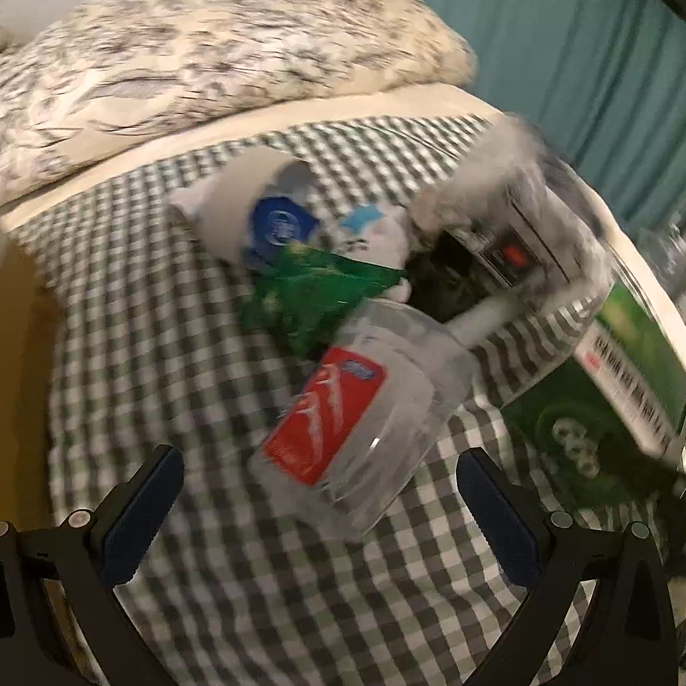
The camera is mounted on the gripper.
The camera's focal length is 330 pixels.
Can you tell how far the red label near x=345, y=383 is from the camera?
4.6 inches.
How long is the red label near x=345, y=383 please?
1.9 inches.
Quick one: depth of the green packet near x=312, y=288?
6.5 inches.
